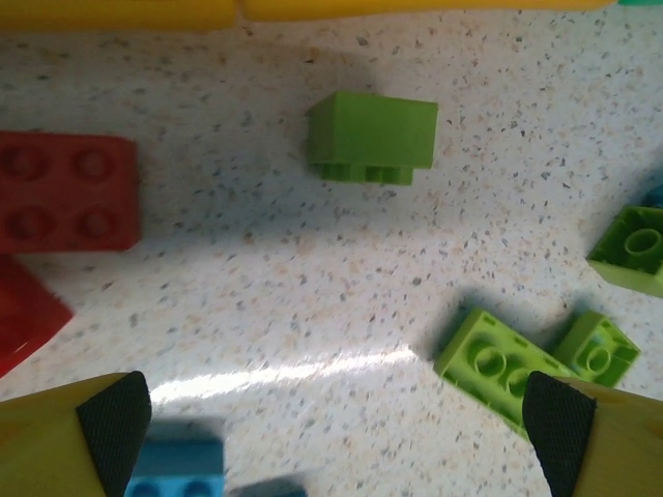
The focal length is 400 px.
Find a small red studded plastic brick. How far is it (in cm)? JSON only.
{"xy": [67, 185], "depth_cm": 10.6}
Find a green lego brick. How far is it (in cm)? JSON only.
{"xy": [627, 258], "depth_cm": 17.2}
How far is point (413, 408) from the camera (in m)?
0.17
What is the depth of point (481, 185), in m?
0.16
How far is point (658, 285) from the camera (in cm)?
15.4
